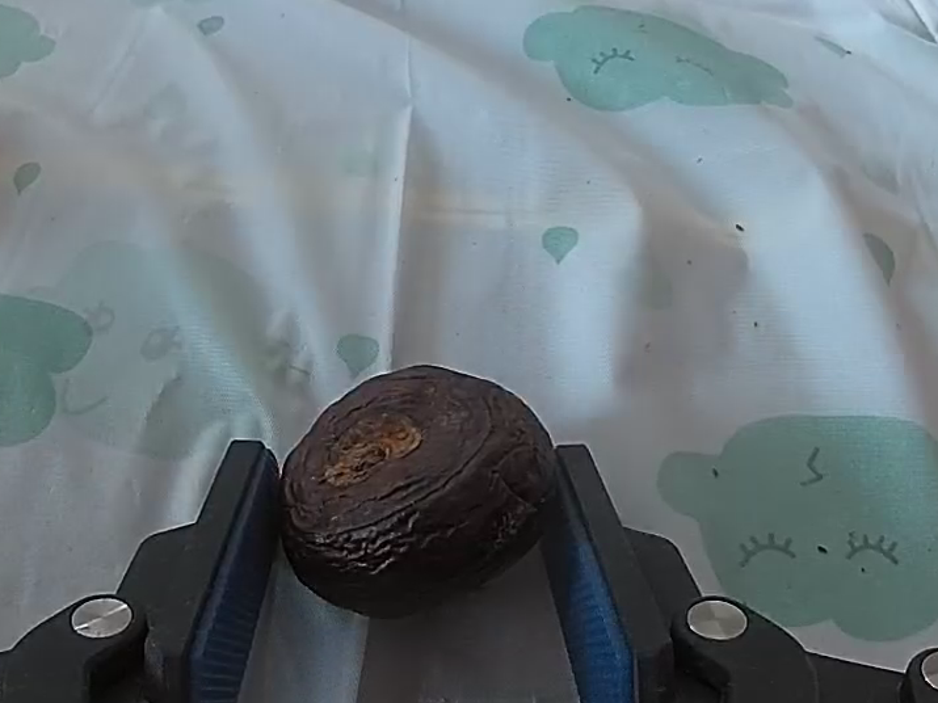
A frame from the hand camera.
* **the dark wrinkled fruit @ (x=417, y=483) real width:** 38mm
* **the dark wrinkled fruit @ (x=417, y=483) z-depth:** 99mm
